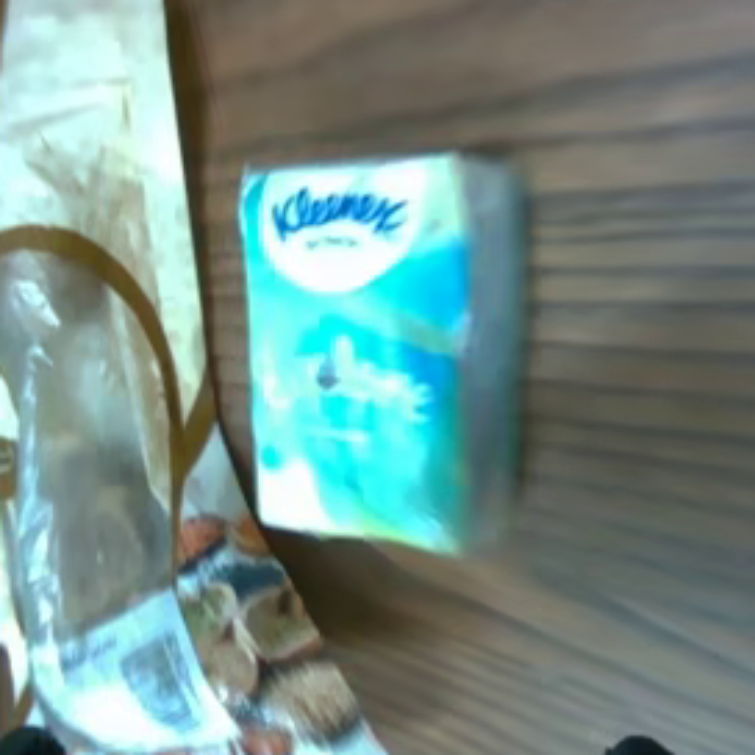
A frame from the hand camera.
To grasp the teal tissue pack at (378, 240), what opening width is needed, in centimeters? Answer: Maybe 5.4 cm.
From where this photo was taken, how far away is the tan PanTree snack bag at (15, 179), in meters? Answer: 0.200 m.
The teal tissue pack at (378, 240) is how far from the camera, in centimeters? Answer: Depth: 16.3 cm.
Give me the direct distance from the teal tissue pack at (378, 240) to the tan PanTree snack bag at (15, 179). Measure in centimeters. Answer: It comes to 9.1 cm.
